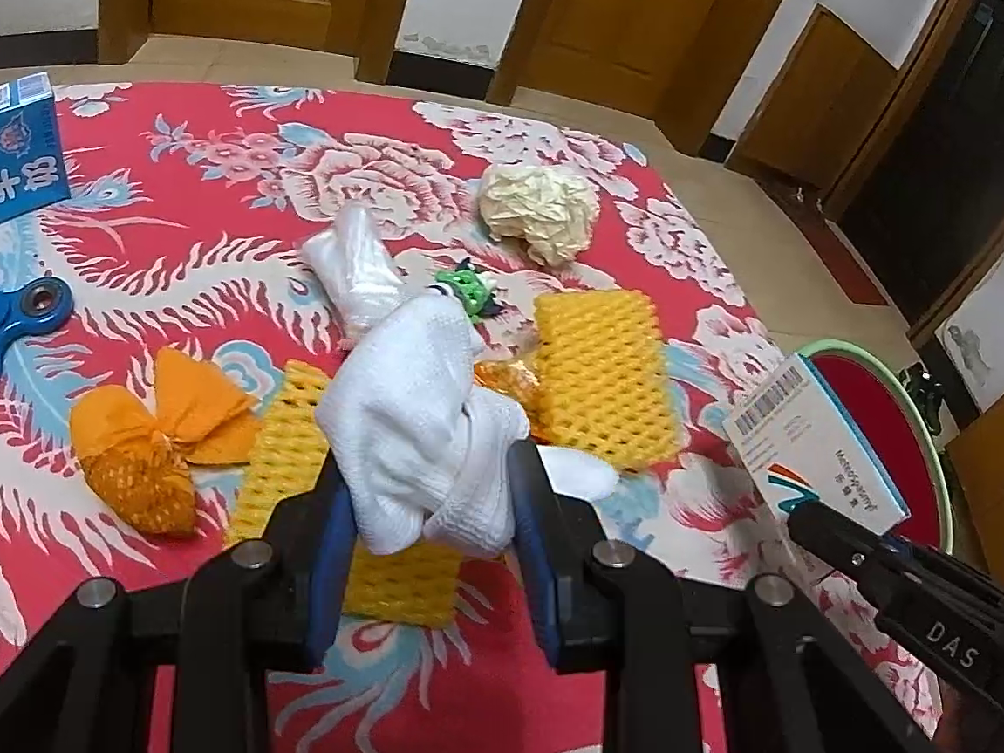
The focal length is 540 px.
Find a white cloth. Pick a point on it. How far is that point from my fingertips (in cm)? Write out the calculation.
Where the fingertips would meet: at (440, 455), depth ≈ 13.1 cm
White cloth: at (420, 427), depth ≈ 10.5 cm
Forward = object depth - fingertip depth = 10.5 - 13.1 = -2.6 cm
Right of the fingertips ≈ -0.4 cm
Down from the fingertips ≈ -1.3 cm
Total distance = √(forward² + right² + down²) = √((-2.6)² + (-0.4)² + (-1.3)²) = 2.9 cm
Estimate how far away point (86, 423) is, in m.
0.144
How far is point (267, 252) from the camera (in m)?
0.249
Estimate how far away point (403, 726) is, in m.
0.131
